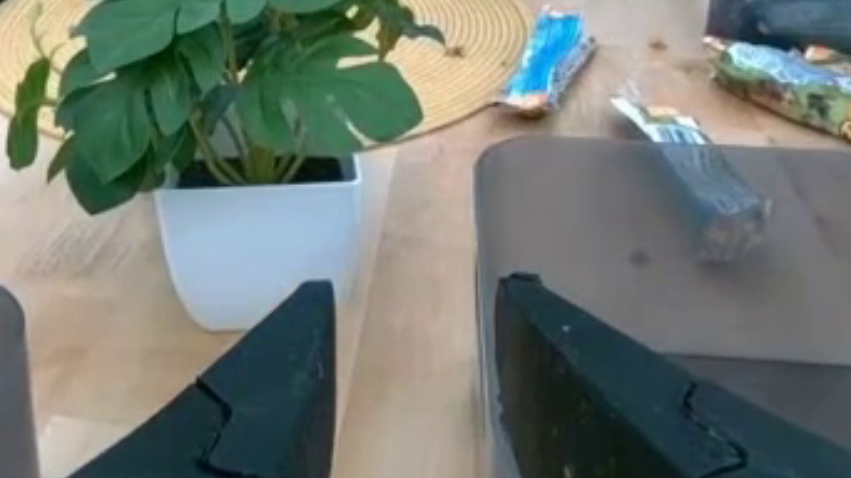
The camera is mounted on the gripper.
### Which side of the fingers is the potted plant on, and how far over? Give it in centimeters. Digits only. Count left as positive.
4.1

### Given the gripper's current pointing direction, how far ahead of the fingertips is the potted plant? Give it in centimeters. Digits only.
11.9

